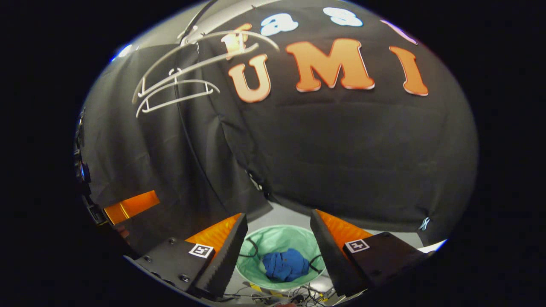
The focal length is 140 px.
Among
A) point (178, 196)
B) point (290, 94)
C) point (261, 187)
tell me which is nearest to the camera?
point (290, 94)

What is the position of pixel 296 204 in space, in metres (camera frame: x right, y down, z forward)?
(0.199, 0.475, 1.131)

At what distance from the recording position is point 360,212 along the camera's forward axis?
768 mm

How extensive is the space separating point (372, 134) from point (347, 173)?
29.5 centimetres

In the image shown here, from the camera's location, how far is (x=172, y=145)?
2.401 ft

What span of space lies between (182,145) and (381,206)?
56.80 inches

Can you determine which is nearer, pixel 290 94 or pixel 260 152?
pixel 290 94

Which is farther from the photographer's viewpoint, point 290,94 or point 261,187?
point 261,187

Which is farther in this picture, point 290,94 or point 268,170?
point 268,170

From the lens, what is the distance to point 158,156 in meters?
0.658

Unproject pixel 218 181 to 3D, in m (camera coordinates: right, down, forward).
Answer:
(-0.464, 0.230, 1.056)

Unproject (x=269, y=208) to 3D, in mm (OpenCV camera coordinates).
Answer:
(-46, 565, 1234)

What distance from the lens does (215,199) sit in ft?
3.321

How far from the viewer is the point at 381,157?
0.534 metres

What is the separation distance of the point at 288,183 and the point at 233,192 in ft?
1.692

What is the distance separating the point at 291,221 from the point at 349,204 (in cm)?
54.2

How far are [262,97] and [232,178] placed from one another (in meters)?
0.811

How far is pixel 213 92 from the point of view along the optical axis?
35.41 inches

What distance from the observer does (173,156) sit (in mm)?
750

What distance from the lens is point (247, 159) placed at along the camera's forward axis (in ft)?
3.789

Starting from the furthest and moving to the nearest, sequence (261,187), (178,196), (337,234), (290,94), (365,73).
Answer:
(261,187), (178,196), (290,94), (365,73), (337,234)

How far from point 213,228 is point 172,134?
91.7 centimetres

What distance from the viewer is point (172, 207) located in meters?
0.761
